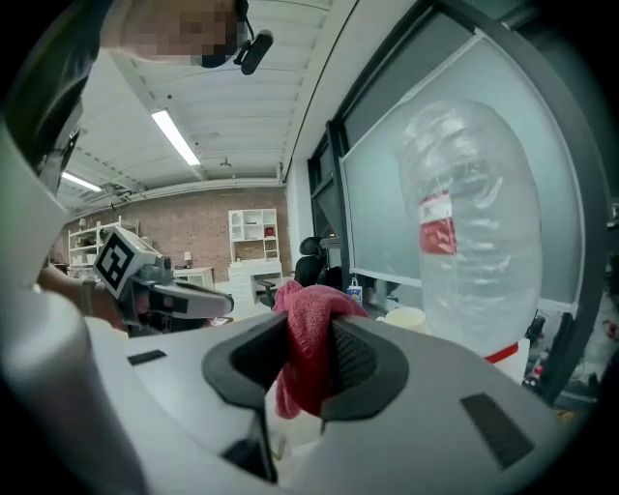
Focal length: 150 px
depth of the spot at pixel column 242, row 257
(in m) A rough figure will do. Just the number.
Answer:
3.14
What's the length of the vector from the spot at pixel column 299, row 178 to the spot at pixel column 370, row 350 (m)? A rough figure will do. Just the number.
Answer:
2.68
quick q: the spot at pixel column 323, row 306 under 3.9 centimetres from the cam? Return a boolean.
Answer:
false
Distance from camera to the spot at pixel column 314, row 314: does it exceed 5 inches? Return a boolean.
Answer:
false
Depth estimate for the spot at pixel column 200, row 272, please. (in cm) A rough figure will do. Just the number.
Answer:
248
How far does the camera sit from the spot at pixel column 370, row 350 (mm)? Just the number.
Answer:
55
